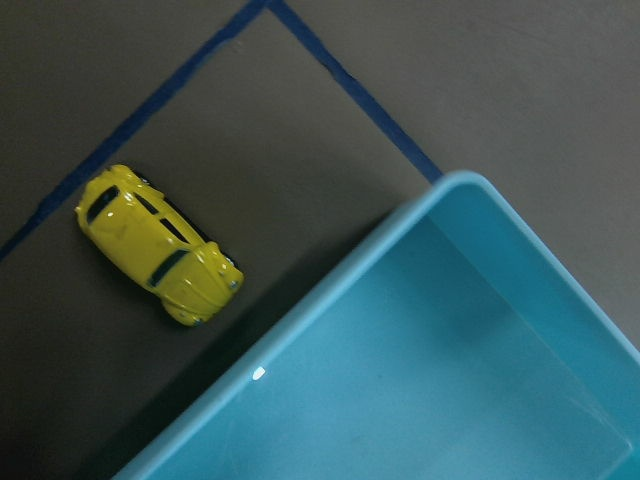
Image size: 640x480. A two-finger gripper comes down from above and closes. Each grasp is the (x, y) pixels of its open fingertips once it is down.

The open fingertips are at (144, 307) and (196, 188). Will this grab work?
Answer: Yes

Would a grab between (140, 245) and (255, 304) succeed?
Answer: No

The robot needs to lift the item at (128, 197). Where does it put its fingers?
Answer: [[123, 280], [202, 206]]

